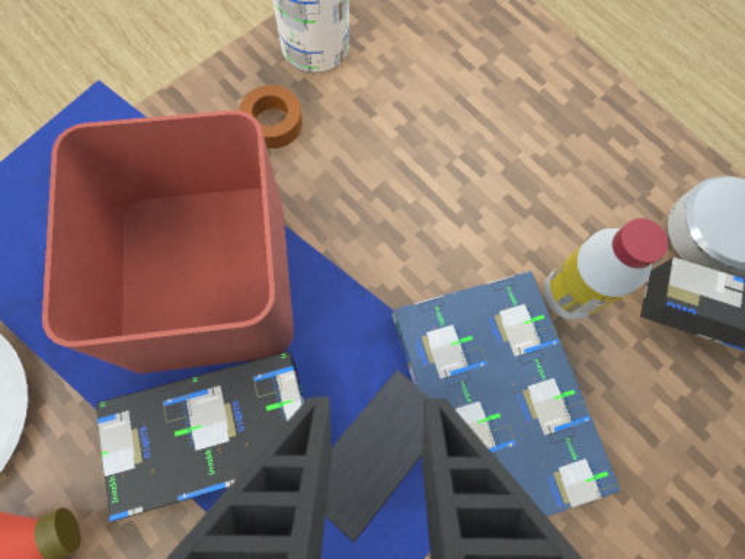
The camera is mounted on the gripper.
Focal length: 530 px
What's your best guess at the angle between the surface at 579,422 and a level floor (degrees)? 0
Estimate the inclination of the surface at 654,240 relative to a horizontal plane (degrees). 0
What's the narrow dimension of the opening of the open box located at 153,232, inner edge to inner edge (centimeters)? 13.1
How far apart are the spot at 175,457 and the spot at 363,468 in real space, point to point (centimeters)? 16.6
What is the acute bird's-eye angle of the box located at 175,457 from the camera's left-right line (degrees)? 16
